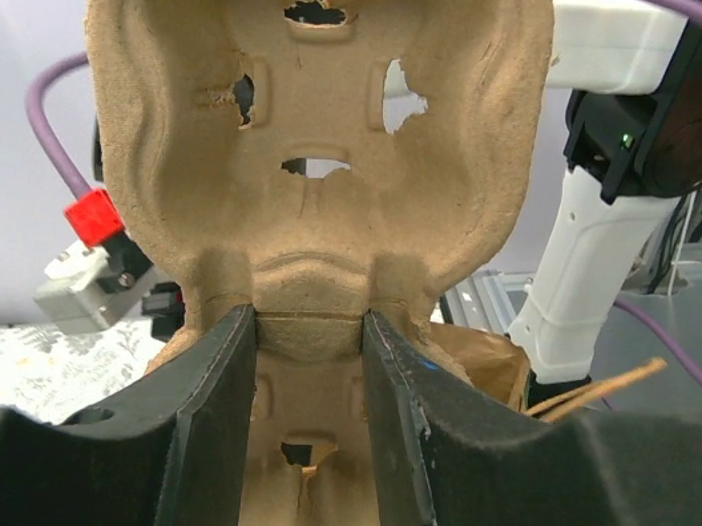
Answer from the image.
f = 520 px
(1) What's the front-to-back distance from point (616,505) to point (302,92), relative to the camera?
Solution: 12.5 cm
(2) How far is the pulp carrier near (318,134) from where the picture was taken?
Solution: 16.1 cm
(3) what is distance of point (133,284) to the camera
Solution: 21.5 cm
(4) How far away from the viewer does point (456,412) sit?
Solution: 7.7 cm
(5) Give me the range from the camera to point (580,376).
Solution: 48.2 cm
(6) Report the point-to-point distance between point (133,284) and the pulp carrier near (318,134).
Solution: 10.9 cm
